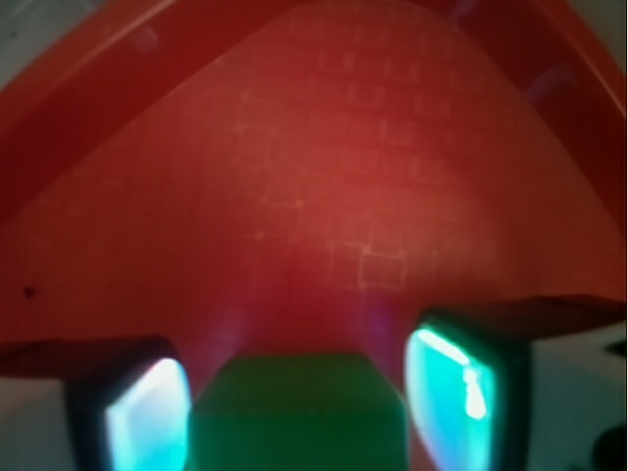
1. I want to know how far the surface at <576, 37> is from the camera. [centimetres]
6.1 cm
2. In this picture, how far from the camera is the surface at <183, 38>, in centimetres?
6.9 cm
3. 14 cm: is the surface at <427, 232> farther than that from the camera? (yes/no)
no
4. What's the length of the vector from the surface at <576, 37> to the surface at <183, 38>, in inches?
3.4 in
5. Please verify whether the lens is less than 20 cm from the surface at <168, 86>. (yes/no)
yes
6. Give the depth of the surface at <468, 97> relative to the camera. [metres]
0.076 m
